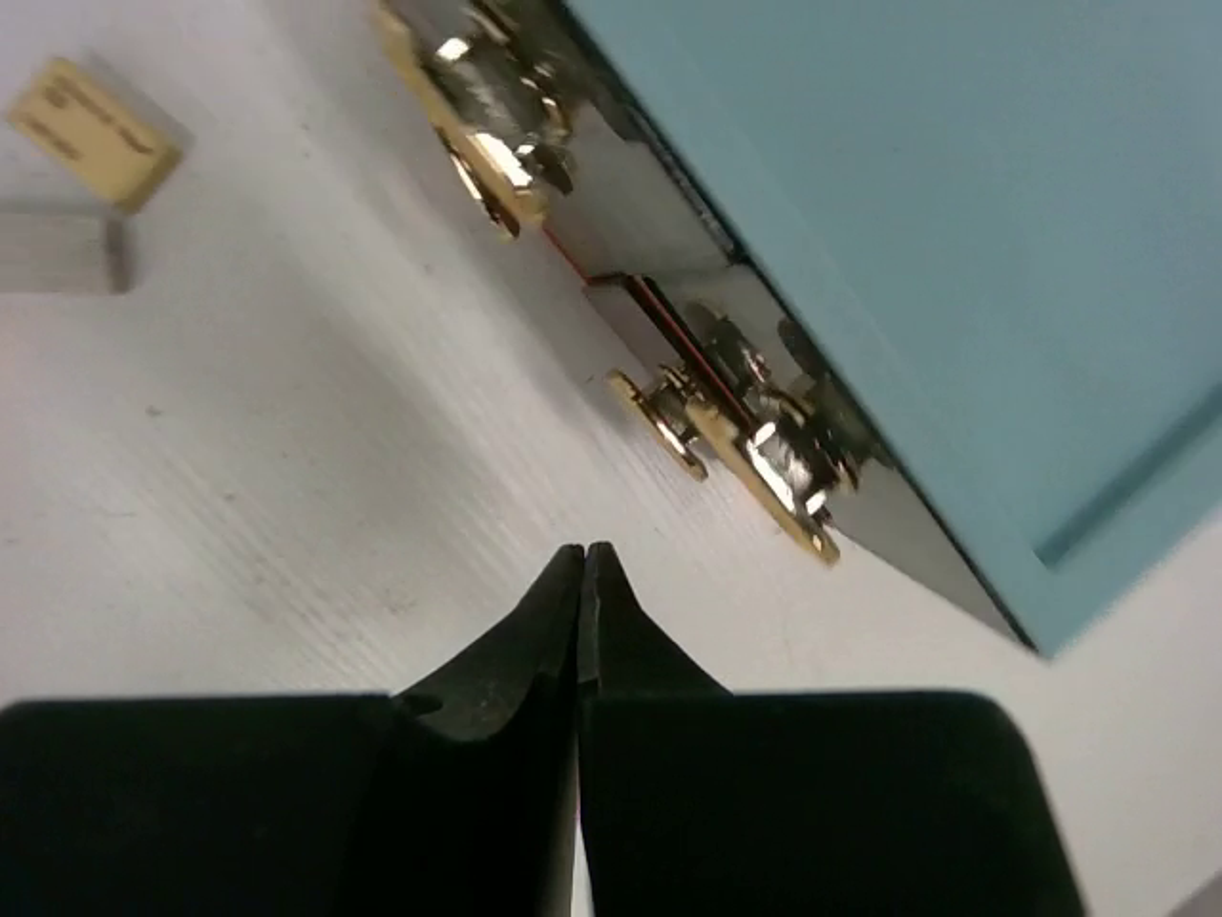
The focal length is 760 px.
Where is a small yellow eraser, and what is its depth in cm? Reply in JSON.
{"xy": [65, 113], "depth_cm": 19.0}
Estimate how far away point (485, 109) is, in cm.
11.3
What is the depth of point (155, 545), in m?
0.228
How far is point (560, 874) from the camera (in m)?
0.067
